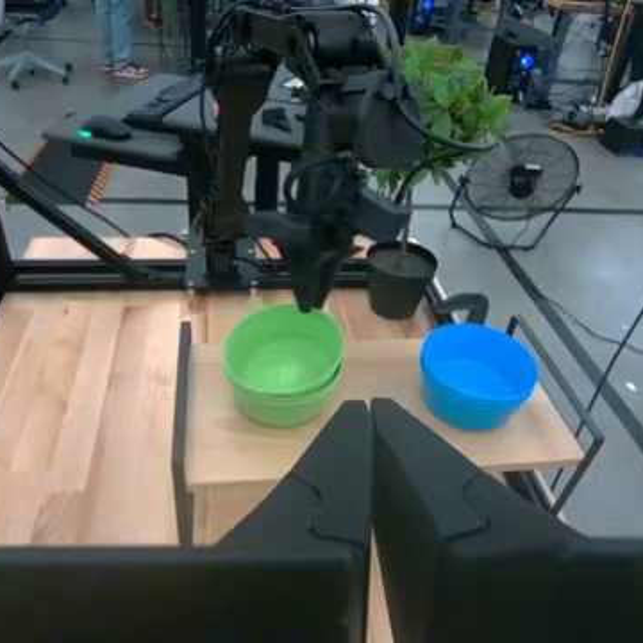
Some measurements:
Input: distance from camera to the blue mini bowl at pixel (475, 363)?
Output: 63.1 cm
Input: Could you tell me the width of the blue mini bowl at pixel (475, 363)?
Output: 11.4 cm
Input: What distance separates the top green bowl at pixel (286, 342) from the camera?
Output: 62.9 cm
